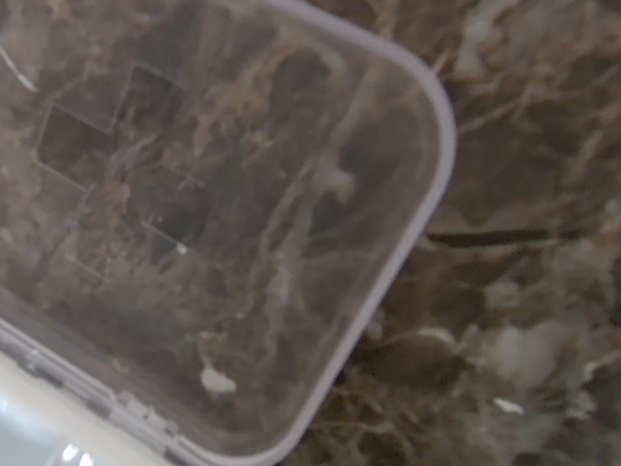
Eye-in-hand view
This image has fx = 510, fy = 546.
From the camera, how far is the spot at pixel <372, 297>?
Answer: ~9.3 cm
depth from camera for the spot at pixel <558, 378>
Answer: ~9.5 cm
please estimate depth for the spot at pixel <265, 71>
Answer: ~9.0 cm
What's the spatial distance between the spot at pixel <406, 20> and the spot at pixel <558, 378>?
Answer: ~5.9 cm
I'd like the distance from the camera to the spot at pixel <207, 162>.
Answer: ~9.2 cm
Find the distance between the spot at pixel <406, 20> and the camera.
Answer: ~8.9 cm
